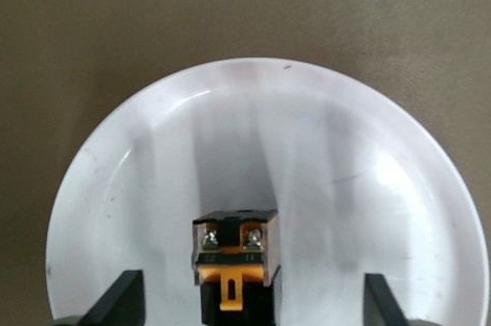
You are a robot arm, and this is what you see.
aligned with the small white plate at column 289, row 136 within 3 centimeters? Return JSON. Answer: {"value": false}
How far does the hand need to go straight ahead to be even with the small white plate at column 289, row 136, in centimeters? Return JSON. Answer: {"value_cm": 2.0}
